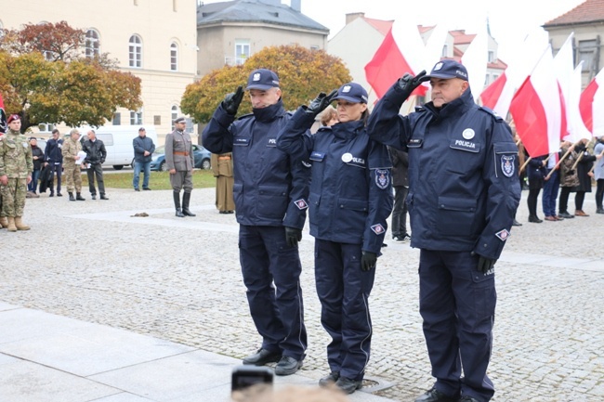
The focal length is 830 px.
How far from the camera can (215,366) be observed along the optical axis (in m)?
6.00

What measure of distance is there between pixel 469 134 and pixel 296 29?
72022 mm

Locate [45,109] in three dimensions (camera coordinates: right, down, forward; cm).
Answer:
(-1011, -363, 3281)

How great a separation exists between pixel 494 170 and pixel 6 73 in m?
30.9

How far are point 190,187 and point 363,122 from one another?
1227cm

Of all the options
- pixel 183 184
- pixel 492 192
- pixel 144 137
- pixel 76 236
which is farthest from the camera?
pixel 144 137

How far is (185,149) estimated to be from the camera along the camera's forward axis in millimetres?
17578

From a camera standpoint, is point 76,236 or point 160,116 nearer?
point 76,236

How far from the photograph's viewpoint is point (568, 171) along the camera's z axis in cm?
1797

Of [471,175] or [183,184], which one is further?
[183,184]

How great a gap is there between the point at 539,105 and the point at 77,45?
30933 millimetres

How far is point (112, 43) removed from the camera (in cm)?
5581

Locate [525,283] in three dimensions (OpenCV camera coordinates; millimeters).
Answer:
(2615, 968, 9719)

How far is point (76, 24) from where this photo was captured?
176 ft

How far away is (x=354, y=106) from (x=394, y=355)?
2.03 m

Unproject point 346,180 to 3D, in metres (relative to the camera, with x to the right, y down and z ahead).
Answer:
(0.29, -0.14, 5.50)

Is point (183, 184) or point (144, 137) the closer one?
point (183, 184)

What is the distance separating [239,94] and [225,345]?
201 centimetres

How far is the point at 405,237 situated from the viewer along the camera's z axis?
1372 cm

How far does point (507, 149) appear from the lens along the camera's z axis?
4.88 meters

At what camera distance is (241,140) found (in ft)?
19.9

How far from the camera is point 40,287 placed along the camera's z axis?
9250mm

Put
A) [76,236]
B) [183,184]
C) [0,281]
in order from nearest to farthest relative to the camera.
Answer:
[0,281], [76,236], [183,184]
